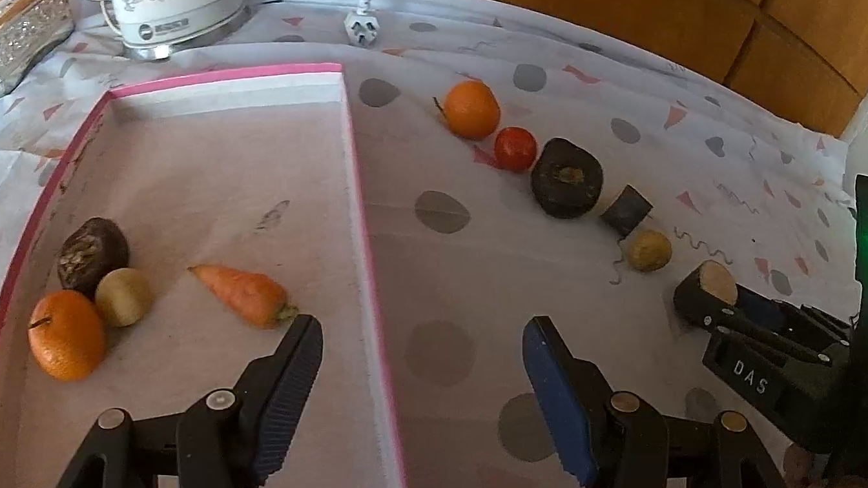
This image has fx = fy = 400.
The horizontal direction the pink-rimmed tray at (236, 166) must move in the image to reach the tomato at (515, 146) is right.
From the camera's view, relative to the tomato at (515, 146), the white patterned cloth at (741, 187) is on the right.
